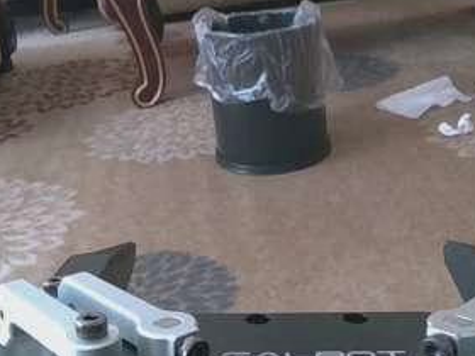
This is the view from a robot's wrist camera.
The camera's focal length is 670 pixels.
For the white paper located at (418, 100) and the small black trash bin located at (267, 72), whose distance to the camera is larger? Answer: white paper
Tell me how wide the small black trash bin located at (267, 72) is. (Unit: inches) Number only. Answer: 9.6
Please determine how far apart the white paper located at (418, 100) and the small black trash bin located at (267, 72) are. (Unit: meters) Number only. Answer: 0.473
